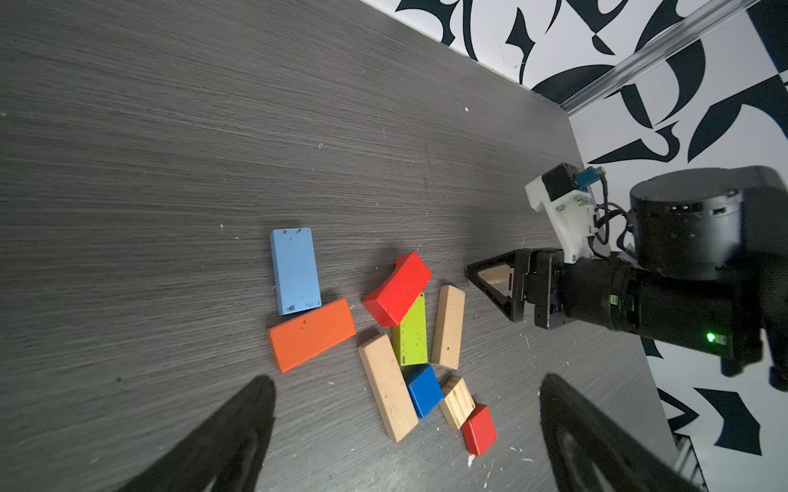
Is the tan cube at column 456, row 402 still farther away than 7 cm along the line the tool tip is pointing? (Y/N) Y
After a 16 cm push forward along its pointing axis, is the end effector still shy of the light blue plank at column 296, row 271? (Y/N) N
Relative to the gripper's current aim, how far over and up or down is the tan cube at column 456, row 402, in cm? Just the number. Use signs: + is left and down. -5.2, 16.4
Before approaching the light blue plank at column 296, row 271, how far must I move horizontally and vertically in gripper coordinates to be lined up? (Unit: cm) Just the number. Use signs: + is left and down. 8.1, 3.1
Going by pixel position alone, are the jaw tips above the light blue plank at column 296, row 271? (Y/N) N
